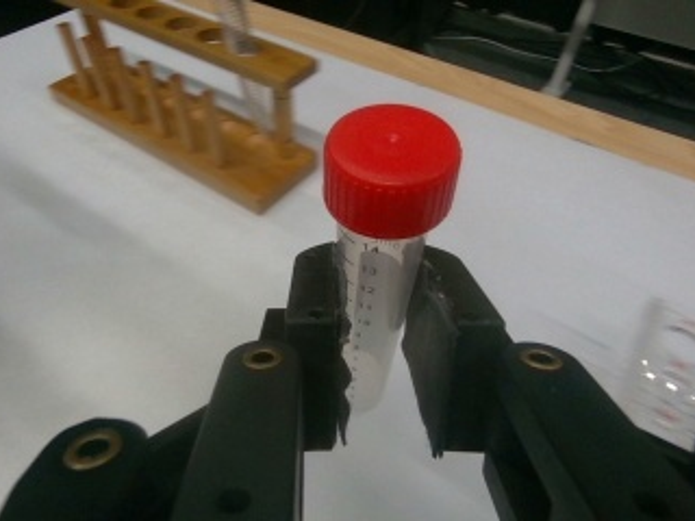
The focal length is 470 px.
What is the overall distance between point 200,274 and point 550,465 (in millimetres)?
257

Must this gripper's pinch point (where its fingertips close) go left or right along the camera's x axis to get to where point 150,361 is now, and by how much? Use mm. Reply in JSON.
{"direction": "left", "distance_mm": 108}

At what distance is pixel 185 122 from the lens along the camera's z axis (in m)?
0.318

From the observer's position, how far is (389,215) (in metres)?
0.067

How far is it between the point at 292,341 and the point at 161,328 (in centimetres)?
20.8

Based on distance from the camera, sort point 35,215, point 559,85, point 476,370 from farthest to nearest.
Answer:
1. point 559,85
2. point 35,215
3. point 476,370

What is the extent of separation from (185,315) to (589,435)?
0.241m

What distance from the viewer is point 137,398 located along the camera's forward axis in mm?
231

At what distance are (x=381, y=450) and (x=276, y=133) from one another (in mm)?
214

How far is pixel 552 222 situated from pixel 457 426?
28.6 centimetres

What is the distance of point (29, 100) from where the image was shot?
1.311 feet

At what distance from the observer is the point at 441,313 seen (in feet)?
0.259

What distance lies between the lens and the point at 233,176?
0.324m

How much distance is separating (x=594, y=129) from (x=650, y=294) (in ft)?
0.707

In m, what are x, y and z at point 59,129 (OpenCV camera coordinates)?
(-0.236, -0.108, 0.375)

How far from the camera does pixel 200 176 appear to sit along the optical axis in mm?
333

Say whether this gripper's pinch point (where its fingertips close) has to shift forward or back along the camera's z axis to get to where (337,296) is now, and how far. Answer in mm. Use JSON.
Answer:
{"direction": "back", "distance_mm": 28}

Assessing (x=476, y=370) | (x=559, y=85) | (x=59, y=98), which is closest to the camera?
(x=476, y=370)

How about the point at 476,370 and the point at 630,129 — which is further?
the point at 630,129

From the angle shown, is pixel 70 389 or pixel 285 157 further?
pixel 285 157

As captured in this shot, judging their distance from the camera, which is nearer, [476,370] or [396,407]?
[476,370]

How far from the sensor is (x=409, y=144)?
6.7 centimetres

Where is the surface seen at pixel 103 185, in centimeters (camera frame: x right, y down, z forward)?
(-17.7, -5.4, 33.4)

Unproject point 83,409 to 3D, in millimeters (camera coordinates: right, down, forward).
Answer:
(-130, 73, 225)

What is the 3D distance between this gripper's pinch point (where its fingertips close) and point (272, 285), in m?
0.178

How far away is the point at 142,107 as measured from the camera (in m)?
0.368

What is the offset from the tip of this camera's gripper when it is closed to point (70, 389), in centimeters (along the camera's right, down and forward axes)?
(-14.4, 5.9, 11.9)
